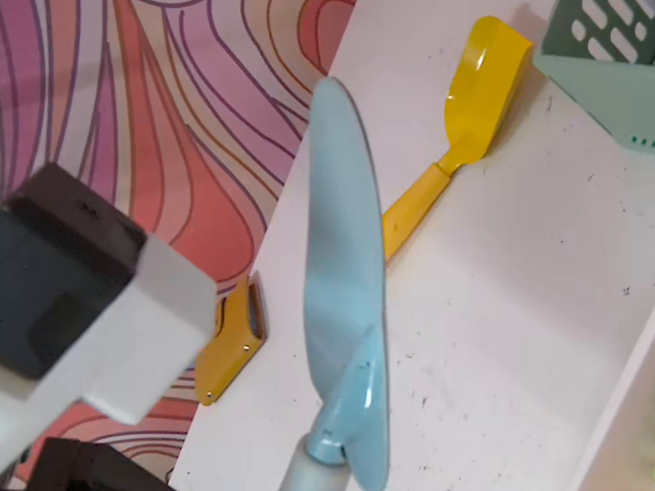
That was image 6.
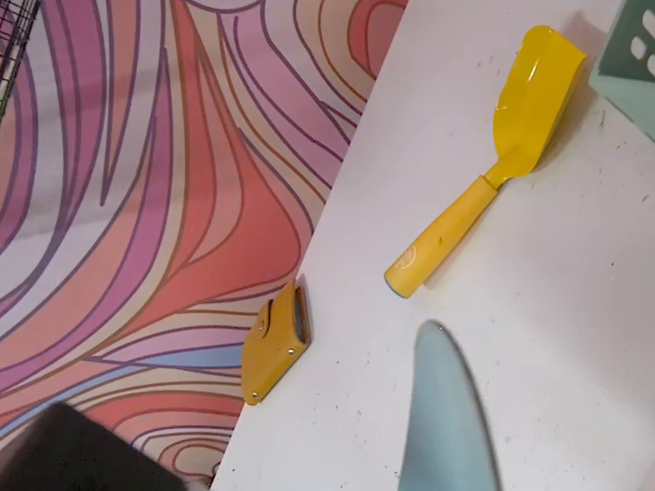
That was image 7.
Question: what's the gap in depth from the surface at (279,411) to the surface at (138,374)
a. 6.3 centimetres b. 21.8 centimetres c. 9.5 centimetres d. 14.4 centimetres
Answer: c

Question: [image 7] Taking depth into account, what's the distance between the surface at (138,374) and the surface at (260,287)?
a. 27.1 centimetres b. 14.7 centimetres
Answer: b

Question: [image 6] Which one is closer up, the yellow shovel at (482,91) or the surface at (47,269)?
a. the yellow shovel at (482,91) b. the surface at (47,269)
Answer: b

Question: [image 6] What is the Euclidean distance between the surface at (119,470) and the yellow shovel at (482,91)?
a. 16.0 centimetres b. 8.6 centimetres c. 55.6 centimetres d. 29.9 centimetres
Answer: d

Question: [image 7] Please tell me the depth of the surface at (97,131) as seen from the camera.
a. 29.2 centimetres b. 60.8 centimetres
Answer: b

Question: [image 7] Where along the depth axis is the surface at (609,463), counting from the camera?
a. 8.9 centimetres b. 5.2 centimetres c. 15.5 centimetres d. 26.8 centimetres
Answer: d

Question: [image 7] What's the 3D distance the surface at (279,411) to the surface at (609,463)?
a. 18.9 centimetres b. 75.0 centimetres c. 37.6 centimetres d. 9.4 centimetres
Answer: c

